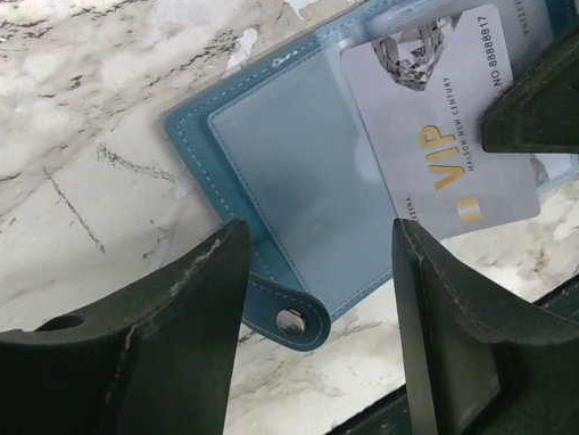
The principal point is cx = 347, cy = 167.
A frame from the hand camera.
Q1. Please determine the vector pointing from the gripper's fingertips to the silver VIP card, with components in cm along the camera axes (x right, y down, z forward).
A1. 3.7, -5.2, 2.6

